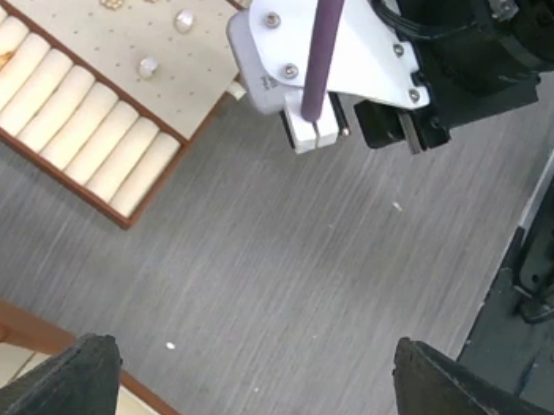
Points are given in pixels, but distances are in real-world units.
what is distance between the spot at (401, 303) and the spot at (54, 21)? 11.3 inches.
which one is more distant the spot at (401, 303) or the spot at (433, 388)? The spot at (401, 303).
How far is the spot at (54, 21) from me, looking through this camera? 14.2 inches.
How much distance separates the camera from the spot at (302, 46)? 9.3 inches.
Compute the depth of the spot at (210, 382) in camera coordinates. 15.2 inches.
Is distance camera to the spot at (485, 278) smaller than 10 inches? No.
